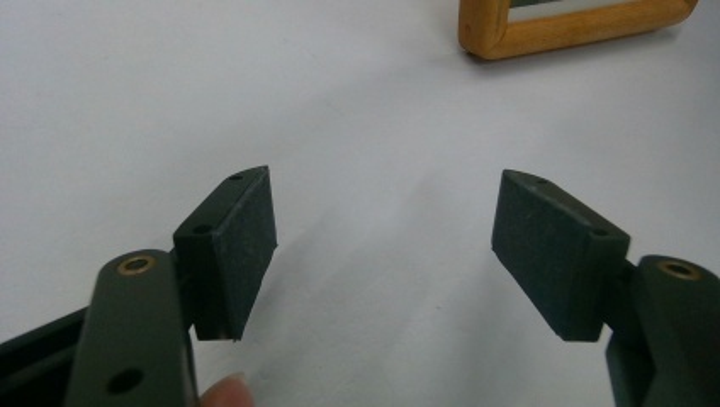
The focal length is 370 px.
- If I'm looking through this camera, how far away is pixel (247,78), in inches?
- 6.3 in
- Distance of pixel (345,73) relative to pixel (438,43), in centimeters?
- 5.2 cm
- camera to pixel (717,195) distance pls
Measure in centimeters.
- 14.8 cm
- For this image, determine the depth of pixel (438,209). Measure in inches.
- 5.3 in
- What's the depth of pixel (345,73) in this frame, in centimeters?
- 16.6 cm
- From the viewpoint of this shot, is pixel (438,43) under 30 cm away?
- yes
